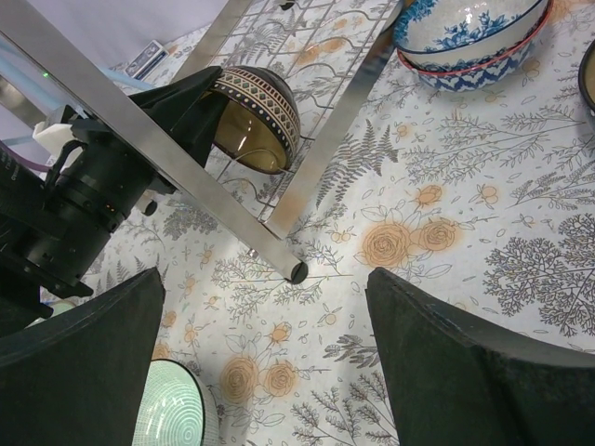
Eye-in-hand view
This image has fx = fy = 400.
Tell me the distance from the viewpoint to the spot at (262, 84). The spot at (262, 84) is at a depth of 33.0 cm.
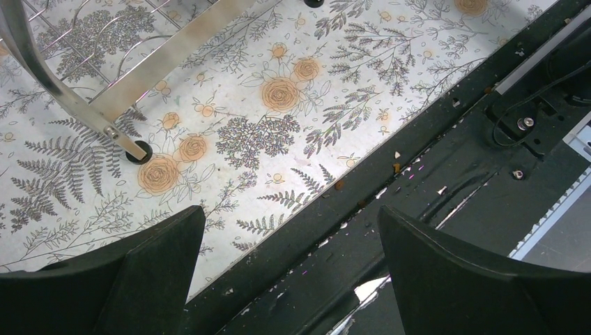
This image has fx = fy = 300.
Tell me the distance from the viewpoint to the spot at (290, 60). The spot at (290, 60) is at a depth of 32.9 cm.
